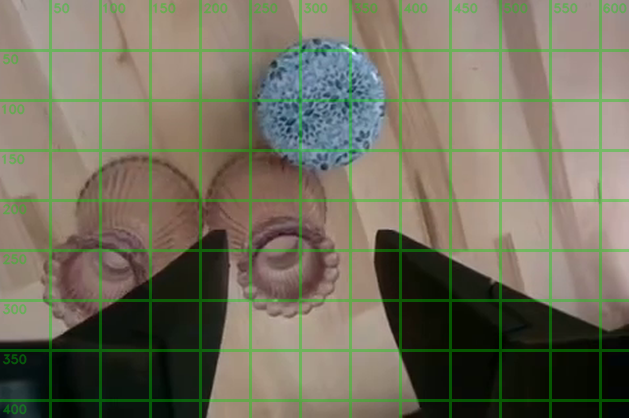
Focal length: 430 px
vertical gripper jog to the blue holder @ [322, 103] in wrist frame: 0.8 in up
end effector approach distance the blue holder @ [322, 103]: 4.1 in
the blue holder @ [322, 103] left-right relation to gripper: right
